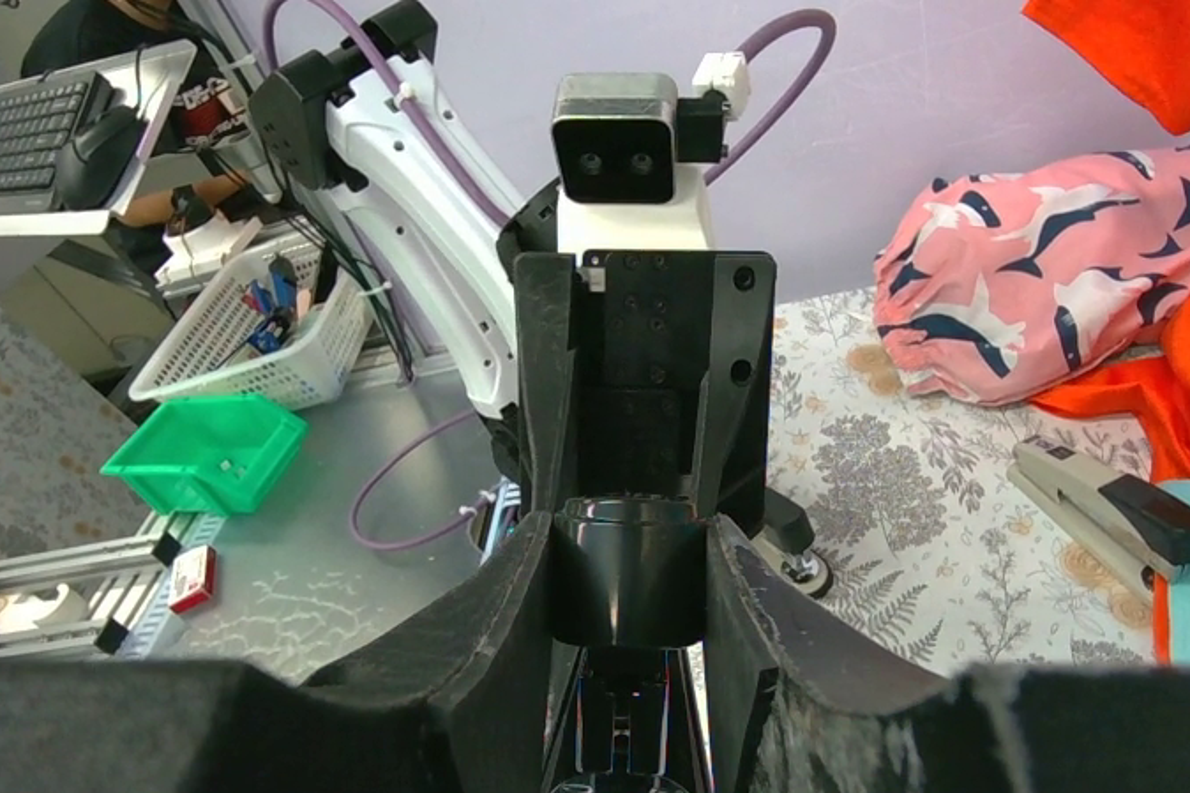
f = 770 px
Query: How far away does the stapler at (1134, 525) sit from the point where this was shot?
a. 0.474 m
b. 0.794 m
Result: a. 0.474 m
